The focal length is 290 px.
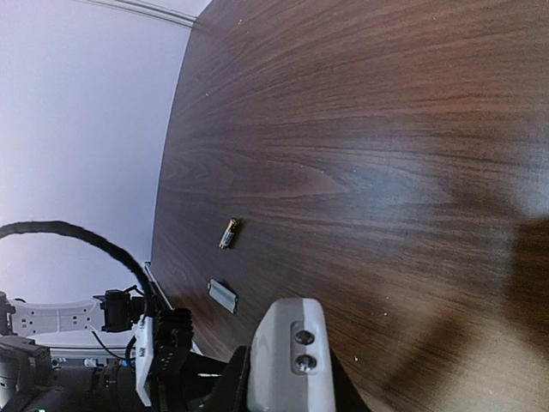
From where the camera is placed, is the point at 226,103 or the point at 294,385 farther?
the point at 226,103

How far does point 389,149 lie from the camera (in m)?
0.179

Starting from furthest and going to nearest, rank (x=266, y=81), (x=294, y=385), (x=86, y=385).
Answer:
(x=266, y=81), (x=86, y=385), (x=294, y=385)

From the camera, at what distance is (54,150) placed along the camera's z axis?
584mm

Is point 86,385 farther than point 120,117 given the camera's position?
No

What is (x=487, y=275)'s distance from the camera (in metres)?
0.120

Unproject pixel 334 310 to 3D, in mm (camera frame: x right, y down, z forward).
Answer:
(41, 78, 203)

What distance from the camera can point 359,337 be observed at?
18.1 centimetres

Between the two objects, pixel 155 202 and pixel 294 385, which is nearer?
pixel 294 385

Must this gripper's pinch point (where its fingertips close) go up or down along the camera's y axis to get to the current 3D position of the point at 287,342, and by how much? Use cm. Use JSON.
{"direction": "up", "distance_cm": 1.8}

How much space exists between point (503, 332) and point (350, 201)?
5.23 inches

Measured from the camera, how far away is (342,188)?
0.210 m

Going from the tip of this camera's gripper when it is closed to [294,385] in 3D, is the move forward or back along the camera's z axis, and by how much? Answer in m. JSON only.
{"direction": "back", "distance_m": 0.031}

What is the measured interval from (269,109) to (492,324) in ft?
0.913

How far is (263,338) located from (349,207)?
143 millimetres

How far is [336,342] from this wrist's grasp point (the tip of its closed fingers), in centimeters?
12.2

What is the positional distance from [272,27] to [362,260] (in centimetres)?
29.7

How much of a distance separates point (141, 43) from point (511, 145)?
87.4 cm

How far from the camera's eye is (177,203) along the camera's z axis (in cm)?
53.9

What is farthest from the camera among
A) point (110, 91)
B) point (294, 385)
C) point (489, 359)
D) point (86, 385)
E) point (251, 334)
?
point (110, 91)

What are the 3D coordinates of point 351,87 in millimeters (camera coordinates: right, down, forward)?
(57, -91, 210)

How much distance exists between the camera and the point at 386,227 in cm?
17.6

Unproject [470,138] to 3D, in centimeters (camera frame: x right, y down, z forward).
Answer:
(10.6, -3.6, 13.3)

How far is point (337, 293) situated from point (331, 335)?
33 mm

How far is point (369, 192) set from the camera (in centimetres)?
19.0

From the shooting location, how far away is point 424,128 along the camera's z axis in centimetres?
15.9

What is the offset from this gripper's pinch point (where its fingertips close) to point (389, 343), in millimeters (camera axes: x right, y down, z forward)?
(69, 34, 69)
